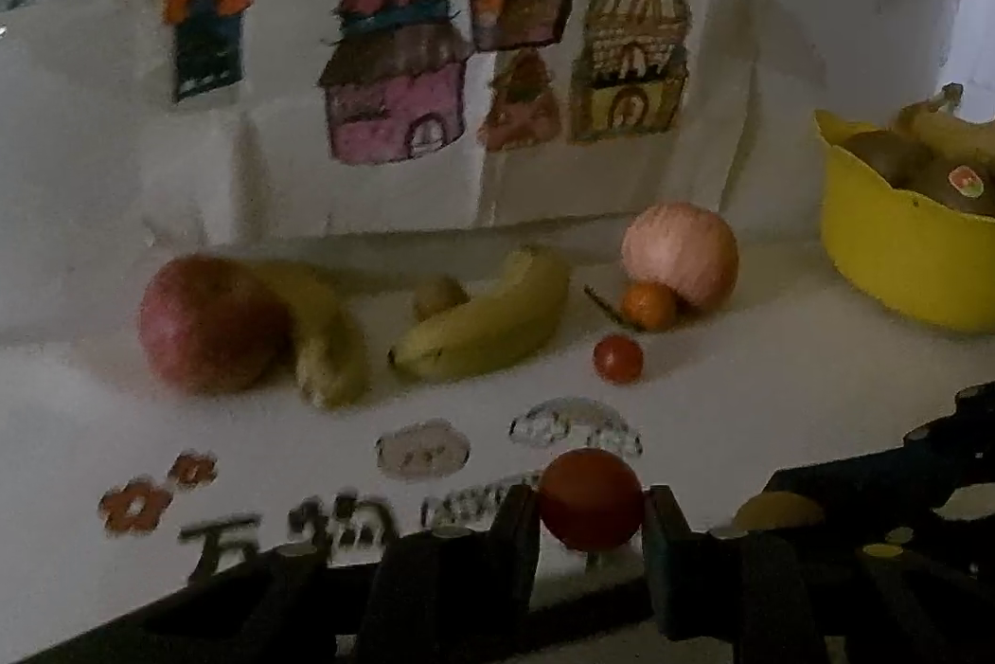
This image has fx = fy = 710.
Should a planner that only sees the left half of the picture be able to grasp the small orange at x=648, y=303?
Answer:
No.
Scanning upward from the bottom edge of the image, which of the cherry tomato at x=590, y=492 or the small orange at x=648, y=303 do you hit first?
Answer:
The cherry tomato.
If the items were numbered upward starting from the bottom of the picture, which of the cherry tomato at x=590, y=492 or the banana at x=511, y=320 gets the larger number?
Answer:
The banana.
